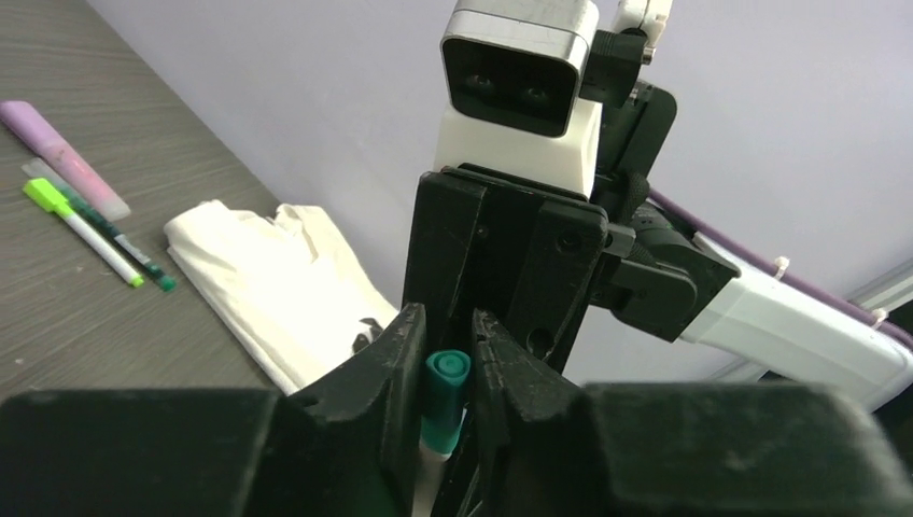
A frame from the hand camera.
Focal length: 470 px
Question: On a mirror-reversed display of this view, which side of the pen cap at (20, 115) would the teal cap at (448, 363) show up on, left or right?
Answer: left

Question: Which fits the blank to make this true, closer to or farther from: 'the teal cap at (448, 363) is ___ the camera than the pen cap at (20, 115)'?
Answer: closer to

Question: A robot ignoring depth compares the image sizes of the pen cap at (20, 115) and the teal cap at (448, 363). Would it overestimate or underestimate the true size of the pen cap at (20, 115) relative to the teal cap at (448, 363)?
Answer: underestimate

Question: If an outpainting tool extended the scene outward past the teal cap at (448, 363), away from the pen cap at (20, 115), which border would grow, left or right?
Answer: right

Question: A vertical line starts at the photo's centre and slides sideways. To cross the white cloth at (274, 269) before reaching a side edge, which way should it slide, left or right?
Answer: left

